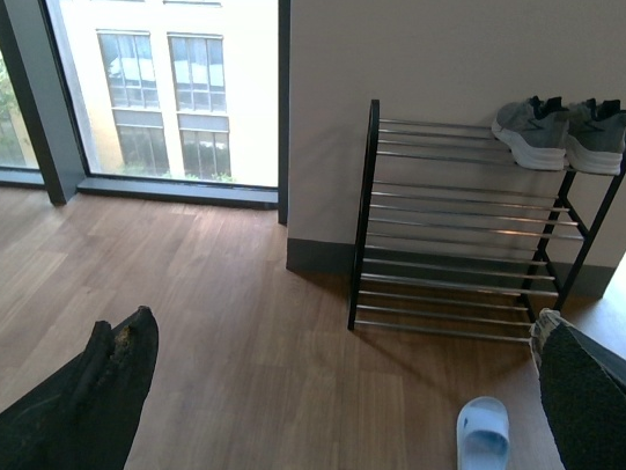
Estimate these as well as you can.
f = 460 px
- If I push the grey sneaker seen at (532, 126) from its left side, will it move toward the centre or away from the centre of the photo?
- Away from the centre
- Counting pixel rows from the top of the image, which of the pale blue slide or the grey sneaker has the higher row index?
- The pale blue slide
